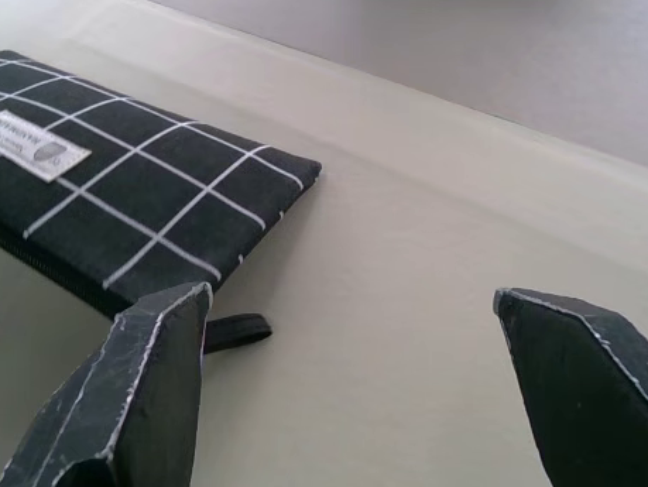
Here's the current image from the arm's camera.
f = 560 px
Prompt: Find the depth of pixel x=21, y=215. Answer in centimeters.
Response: 20.5 cm

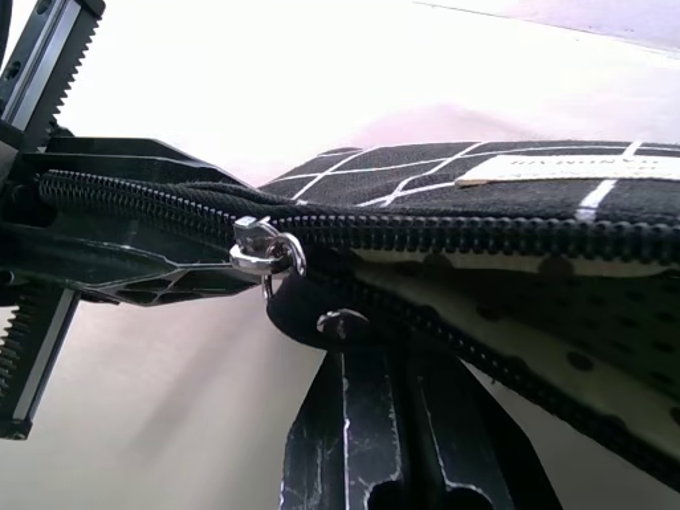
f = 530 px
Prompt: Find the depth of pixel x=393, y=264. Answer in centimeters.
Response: 7.1 cm

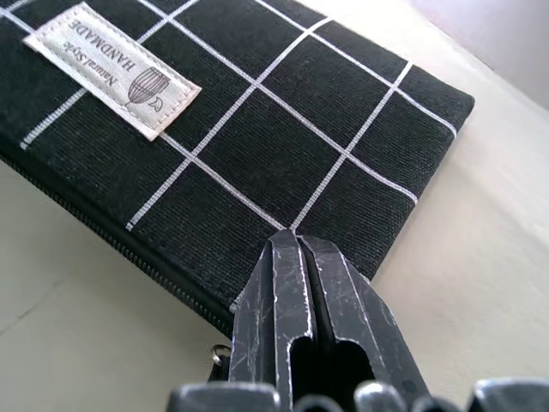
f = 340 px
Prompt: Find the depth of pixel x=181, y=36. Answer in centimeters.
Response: 12.3 cm

